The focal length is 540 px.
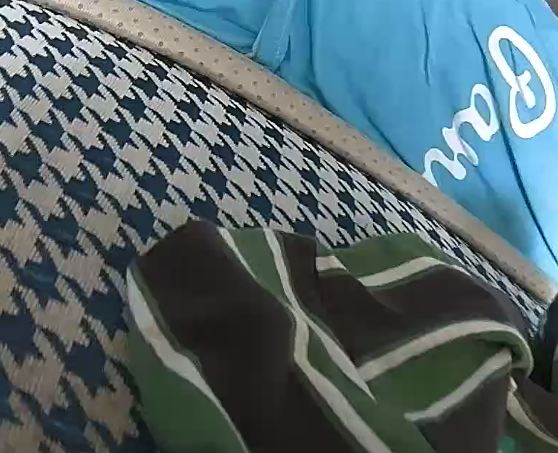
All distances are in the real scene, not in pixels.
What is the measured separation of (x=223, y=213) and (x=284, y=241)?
3.1 cm

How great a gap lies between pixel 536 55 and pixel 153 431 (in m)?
0.361

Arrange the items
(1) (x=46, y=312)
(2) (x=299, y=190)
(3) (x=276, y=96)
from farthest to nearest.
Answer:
(3) (x=276, y=96) > (2) (x=299, y=190) > (1) (x=46, y=312)

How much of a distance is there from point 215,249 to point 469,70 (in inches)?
10.07

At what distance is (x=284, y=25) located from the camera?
326mm

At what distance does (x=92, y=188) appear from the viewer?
209 mm

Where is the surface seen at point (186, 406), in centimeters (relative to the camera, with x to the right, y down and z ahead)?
(-2.8, 5.4, 15.6)

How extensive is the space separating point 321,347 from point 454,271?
0.311 ft

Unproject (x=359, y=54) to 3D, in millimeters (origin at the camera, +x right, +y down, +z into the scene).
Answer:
(52, -115, 343)

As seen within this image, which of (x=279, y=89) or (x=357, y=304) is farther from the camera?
(x=279, y=89)

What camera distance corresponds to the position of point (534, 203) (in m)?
0.410

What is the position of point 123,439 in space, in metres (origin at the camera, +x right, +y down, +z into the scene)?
(-0.049, 0.065, 0.154)

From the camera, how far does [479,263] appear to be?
1.245 feet

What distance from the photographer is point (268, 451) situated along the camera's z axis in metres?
0.153

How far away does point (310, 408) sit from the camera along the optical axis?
0.168 metres

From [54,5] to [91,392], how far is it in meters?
0.230

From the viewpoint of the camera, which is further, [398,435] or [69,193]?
[69,193]

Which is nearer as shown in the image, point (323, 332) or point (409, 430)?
point (409, 430)

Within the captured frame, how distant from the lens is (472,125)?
1.238 feet

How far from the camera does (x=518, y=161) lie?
39.1 cm

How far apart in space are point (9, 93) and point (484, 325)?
9.08 inches

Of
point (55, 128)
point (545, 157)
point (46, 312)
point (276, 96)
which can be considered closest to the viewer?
point (46, 312)

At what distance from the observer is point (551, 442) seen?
230mm
